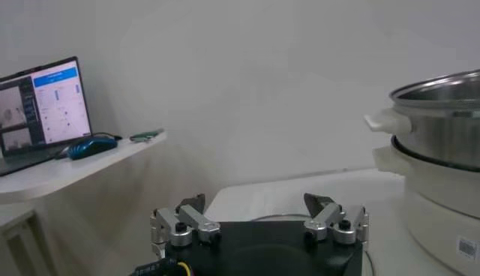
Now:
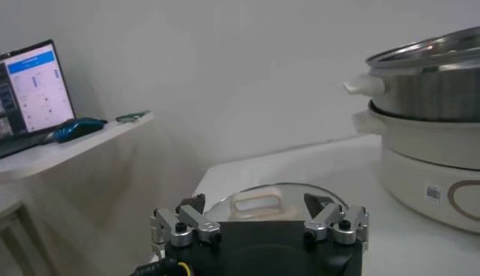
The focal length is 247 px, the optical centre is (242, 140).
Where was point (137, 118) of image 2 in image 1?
[150, 137]
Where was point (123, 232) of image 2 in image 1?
[129, 248]
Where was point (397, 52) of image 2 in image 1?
[424, 85]
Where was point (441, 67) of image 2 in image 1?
[475, 113]
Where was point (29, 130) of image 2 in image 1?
[47, 141]
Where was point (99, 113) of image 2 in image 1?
[115, 128]
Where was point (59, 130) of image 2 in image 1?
[74, 146]
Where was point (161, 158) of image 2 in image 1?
[172, 176]
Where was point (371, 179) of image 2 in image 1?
[392, 218]
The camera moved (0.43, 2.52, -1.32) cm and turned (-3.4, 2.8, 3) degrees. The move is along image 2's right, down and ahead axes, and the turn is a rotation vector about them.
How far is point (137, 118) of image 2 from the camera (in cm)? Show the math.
Same point in image 1: (150, 137)
Lens distortion: small
Without the rotation = (150, 137) rotated by (3.4, -2.8, -3) degrees = (135, 127)
Shift in y = 127 - 118 = 9 px, too small to triangulate
Depth ≈ 58.7 cm
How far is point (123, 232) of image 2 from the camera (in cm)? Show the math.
Same point in image 1: (129, 248)
Lens distortion: small
Without the rotation = (129, 248) rotated by (3.4, -2.8, -3) degrees = (123, 239)
Shift in y = 239 - 232 = 7 px, too small to triangulate
Depth ≈ 95.3 cm
